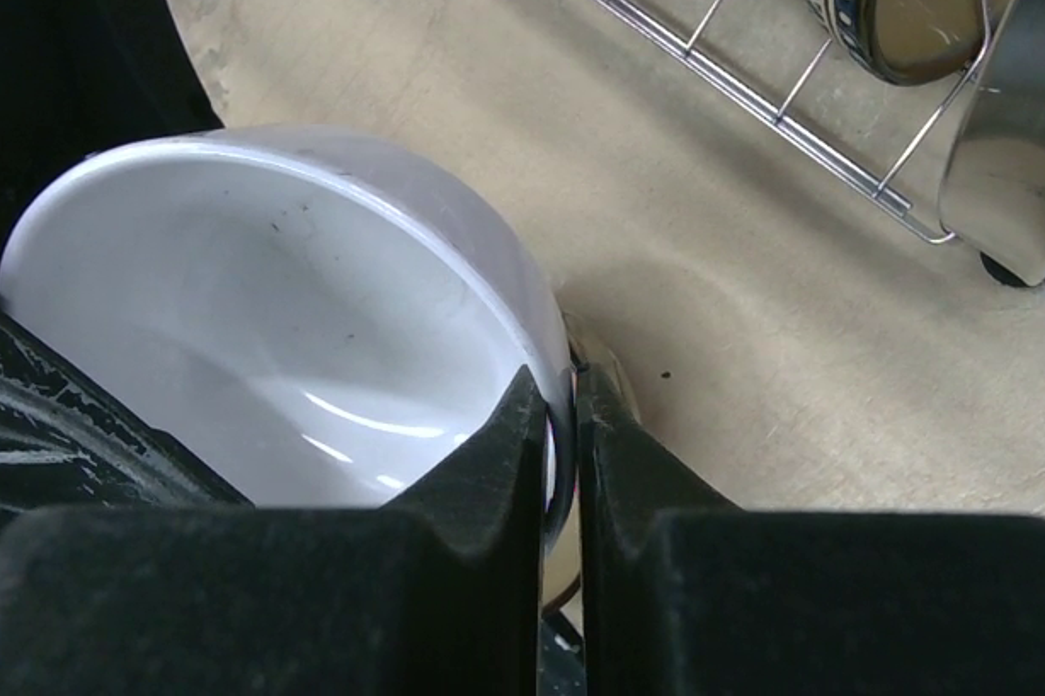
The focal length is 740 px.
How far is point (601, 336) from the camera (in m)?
0.32
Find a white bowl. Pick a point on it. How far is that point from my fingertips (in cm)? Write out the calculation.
Where the fingertips would meet: pixel (562, 375), depth ≈ 15.0 cm
White bowl: pixel (268, 274), depth ≈ 16.0 cm
Ahead = object depth − fingertip depth = 16.0 − 15.0 = 1.0 cm
Right of the fingertips ≈ -6.4 cm
Down from the fingertips ≈ -2.1 cm
Distance = √(ahead² + right² + down²) = √(1.0² + (-6.4)² + (-2.1)²) = 6.8 cm
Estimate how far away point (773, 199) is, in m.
0.27
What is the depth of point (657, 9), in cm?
29.4
